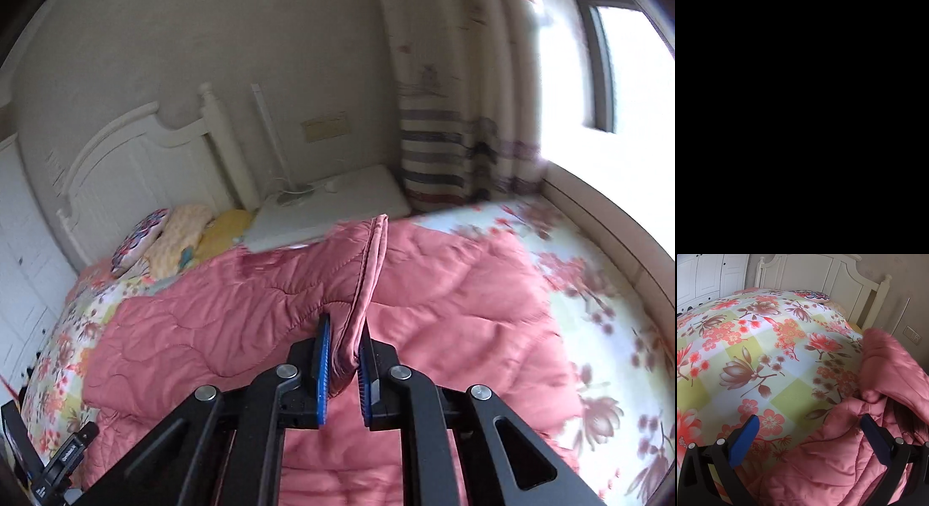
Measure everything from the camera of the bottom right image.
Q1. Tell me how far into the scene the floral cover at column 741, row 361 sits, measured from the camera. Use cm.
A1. approx. 16.8 centimeters

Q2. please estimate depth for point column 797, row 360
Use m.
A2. approx. 0.205 meters

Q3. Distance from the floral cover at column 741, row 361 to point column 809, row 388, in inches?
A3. approx. 4.3 inches

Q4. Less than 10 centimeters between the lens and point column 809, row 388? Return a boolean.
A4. false

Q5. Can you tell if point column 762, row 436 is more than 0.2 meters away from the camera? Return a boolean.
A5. false

